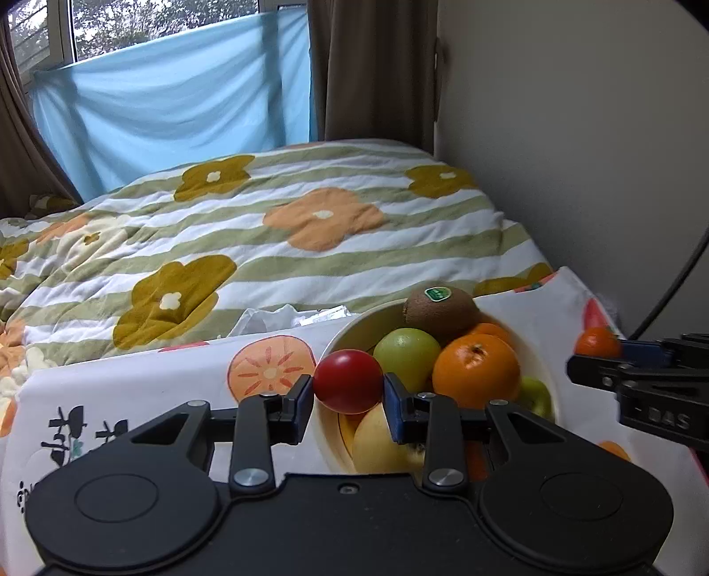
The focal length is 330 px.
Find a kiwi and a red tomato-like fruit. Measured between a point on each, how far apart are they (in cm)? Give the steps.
Kiwi: pixel (439, 310), depth ≈ 25.4 cm
Red tomato-like fruit: pixel (348, 379), depth ≈ 13.9 cm
Offset across the image ≈ 7.6 cm
Depth offset = 25.4 - 13.9 = 11.5 cm
Straight-line distance = sqrt(offset across the image^2 + depth offset^2) = sqrt(7.6^2 + 11.5^2) = 13.8 cm
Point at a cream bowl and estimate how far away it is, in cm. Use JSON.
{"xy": [355, 326], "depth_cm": 27.6}
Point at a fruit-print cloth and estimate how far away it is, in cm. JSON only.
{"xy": [146, 390], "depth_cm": 26.5}
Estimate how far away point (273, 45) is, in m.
1.028
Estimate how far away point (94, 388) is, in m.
0.260
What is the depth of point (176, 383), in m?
0.272
